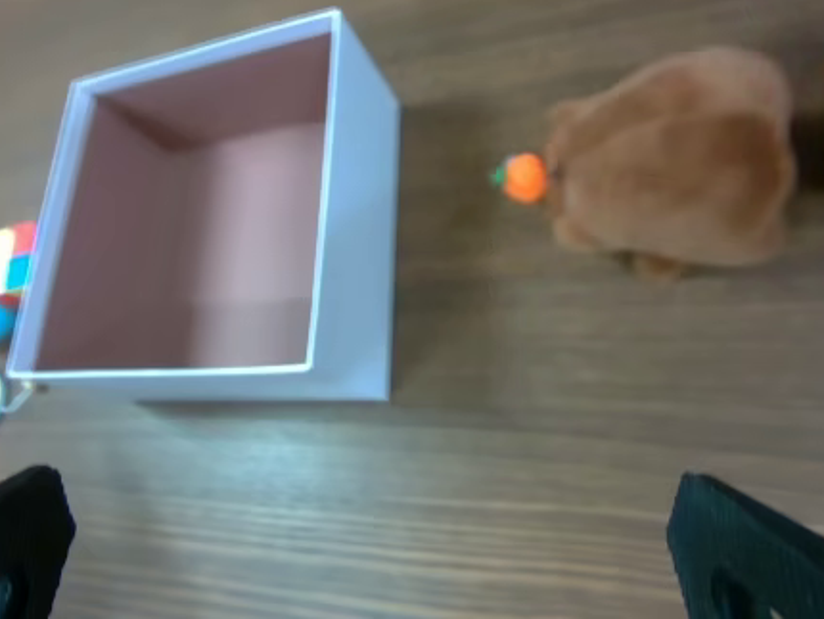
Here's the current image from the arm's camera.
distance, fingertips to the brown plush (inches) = 8
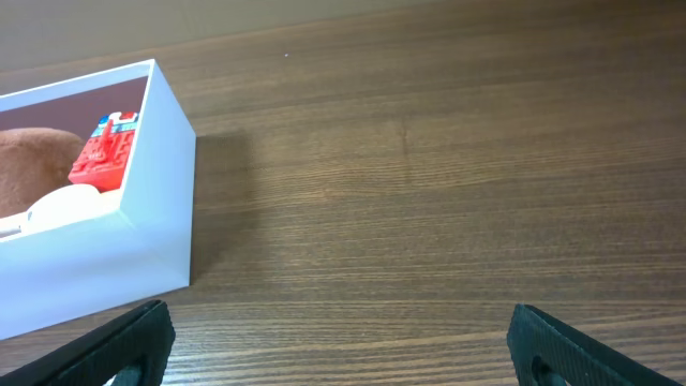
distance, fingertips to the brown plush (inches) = 12
